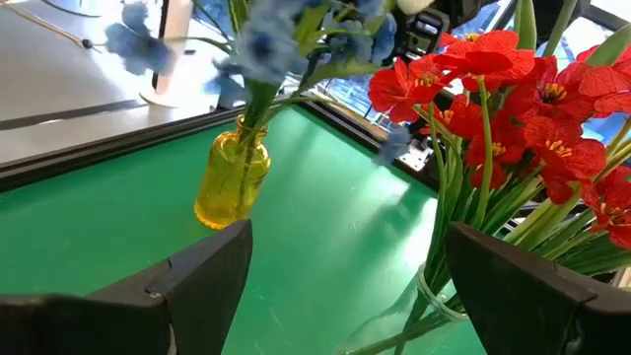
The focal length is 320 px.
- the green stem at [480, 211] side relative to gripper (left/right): right
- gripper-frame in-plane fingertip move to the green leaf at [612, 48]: 10.9cm to the right, 6.2cm up
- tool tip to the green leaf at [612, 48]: 13.2cm
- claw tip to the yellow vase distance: 23.7cm
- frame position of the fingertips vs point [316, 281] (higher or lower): higher
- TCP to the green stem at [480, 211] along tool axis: 6.3cm
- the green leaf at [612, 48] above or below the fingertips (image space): above
